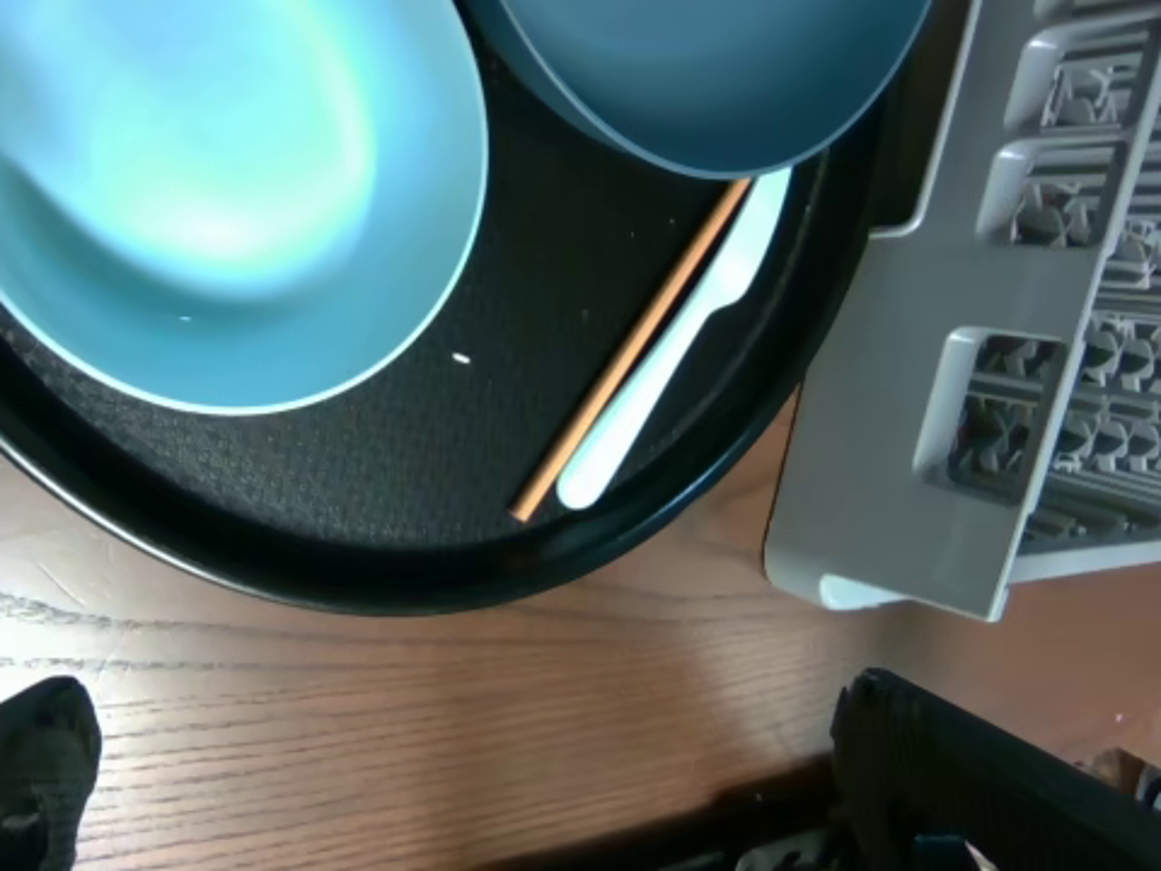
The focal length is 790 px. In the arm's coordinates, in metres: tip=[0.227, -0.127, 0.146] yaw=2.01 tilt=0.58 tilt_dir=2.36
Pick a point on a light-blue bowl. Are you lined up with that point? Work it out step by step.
Light-blue bowl: pixel (206, 160)
Going straight down, the gripper lands at: (181, 429)
Error right in the image ≈ 0.012 m
Error up in the image ≈ 0.072 m
Image right, in the arm's axes = (cos(yaw), sin(yaw)) = (cos(2.01), sin(2.01)) = (-0.425, 0.905)
Image up, in the arm's axes = (-sin(yaw), cos(yaw)) = (-0.905, -0.425)
Move = error right × image right + error up × image up = 0.012 × (-0.425, 0.905) + 0.072 × (-0.905, -0.425) = (-0.070, -0.020) m
Goal = tip + move = (0.227, -0.127) + (-0.070, -0.020) = (0.157, -0.147) m
Distance to move = √((-0.070)² + (-0.020)²) = 0.073 m
Lined up (within 0.02 m)? 0.073 ≥ 0.02, so no
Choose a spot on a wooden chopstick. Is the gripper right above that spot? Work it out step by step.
Wooden chopstick: pixel (615, 373)
Going straight down, the gripper lands at: (181, 429)
Error right in the image ≈ 0.153 m
Error up in the image ≈ 0.003 m
Image right, in the arm's axes = (cos(yaw), sin(yaw)) = (cos(2.01), sin(2.01)) = (-0.425, 0.905)
Image up, in the arm's axes = (-sin(yaw), cos(yaw)) = (-0.905, -0.425)
Move = error right × image right + error up × image up = 0.153 × (-0.425, 0.905) + 0.003 × (-0.905, -0.425) = (-0.068, 0.137) m
Goal = tip + move = (0.227, -0.127) + (-0.068, 0.137) = (0.159, 0.010) m
Distance to move = √((-0.068)² + 0.137²) = 0.153 m
Lined up (within 0.02 m)? 0.153 ≥ 0.02, so no
